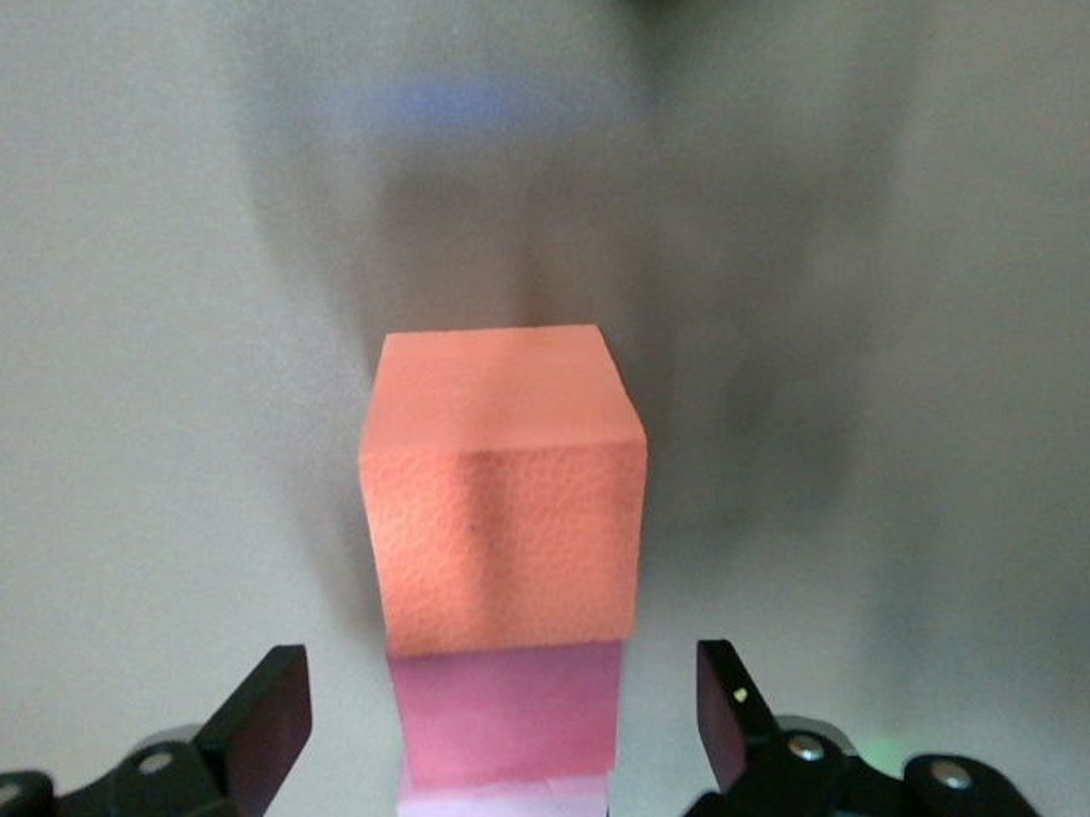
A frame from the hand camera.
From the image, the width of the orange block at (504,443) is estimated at 0.055 m.
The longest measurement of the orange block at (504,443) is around 0.080 m.
